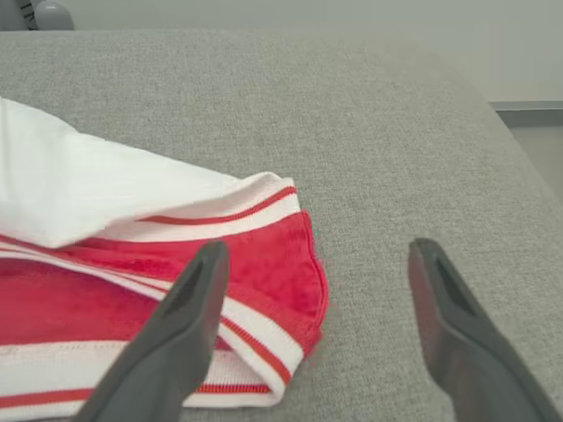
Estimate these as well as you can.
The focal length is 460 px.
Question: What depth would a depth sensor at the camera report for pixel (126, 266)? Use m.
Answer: Roughly 0.163 meters

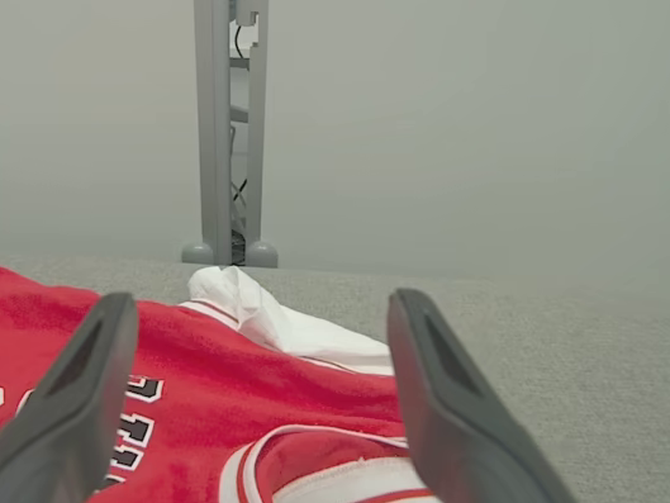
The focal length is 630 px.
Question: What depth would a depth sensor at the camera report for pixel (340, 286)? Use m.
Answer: Roughly 0.425 meters

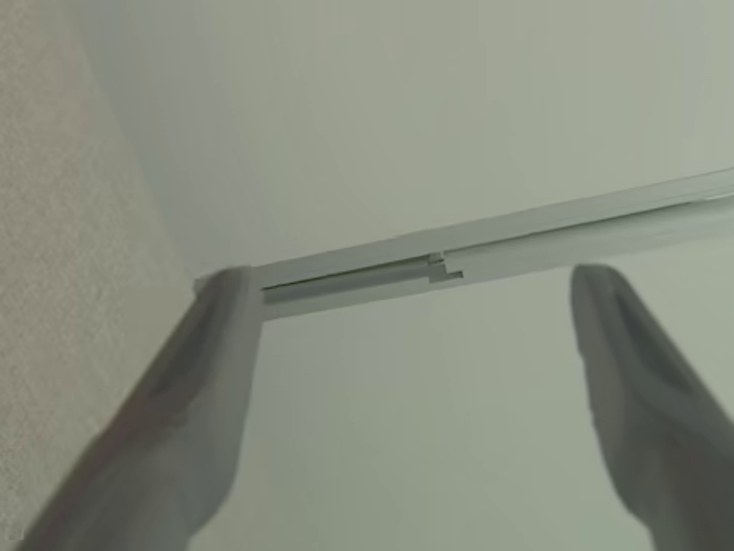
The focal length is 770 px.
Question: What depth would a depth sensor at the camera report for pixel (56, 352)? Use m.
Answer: Roughly 0.275 meters

